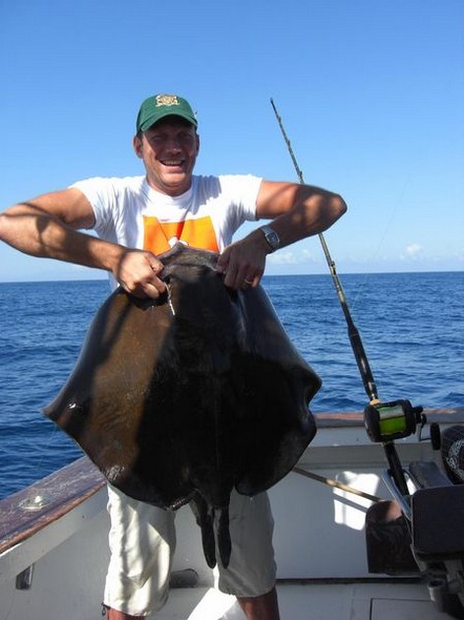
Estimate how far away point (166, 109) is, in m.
1.822
